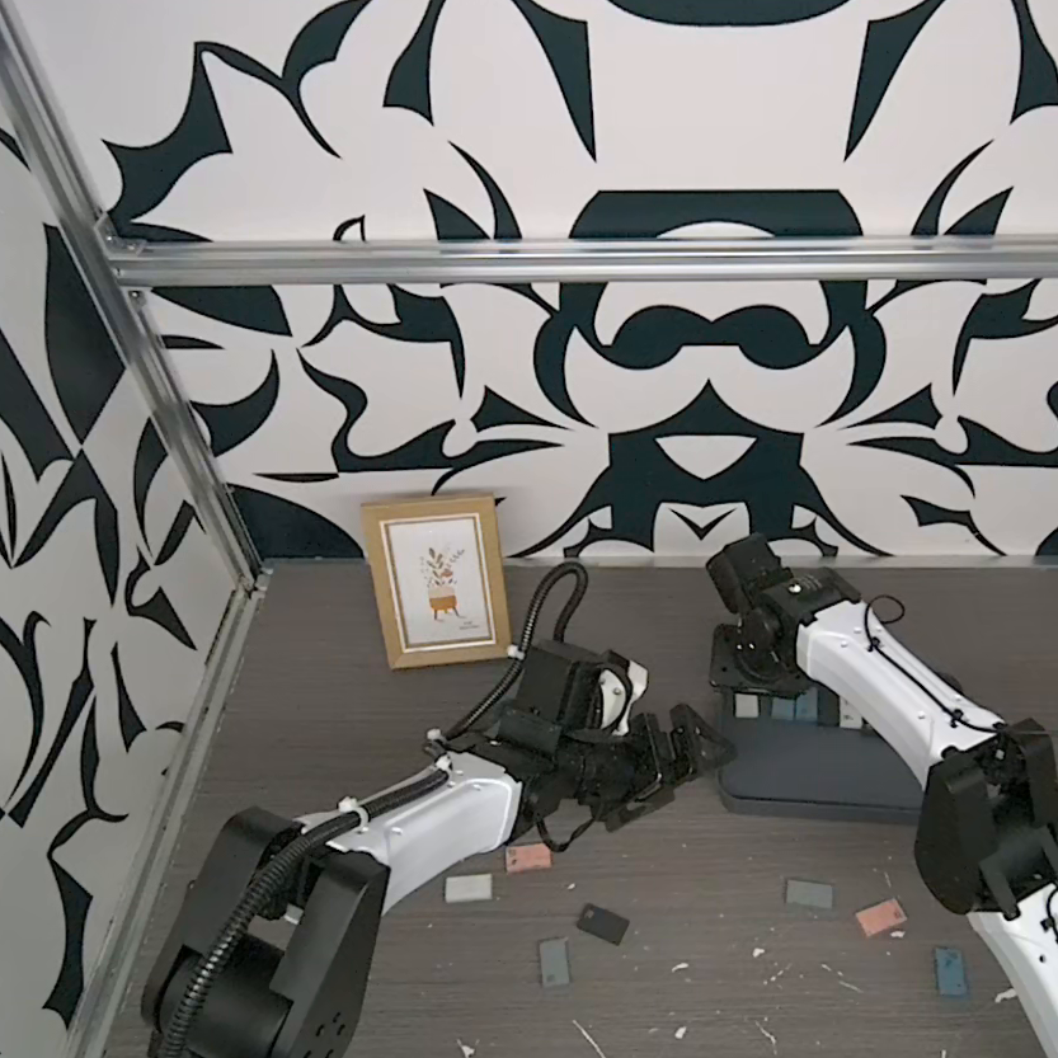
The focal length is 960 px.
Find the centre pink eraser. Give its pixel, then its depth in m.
(887, 915), 0.928 m
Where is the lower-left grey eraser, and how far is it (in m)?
(553, 954), 0.901 m
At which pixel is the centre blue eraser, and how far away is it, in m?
(949, 962), 0.895 m
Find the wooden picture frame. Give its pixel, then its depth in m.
(442, 582), 1.081 m
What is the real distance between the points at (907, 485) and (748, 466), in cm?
20.3
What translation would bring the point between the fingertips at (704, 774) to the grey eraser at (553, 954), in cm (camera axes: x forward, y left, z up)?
0.1, 14.1, -16.9
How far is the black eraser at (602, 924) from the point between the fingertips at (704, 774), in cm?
18.0
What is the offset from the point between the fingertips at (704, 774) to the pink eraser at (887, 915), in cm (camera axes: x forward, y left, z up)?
2.9, -17.8, -13.9
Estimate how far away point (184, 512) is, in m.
1.140
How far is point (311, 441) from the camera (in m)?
1.126
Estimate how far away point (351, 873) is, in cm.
49.0
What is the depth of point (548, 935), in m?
0.922
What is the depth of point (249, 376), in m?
1.056
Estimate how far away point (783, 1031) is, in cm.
87.0
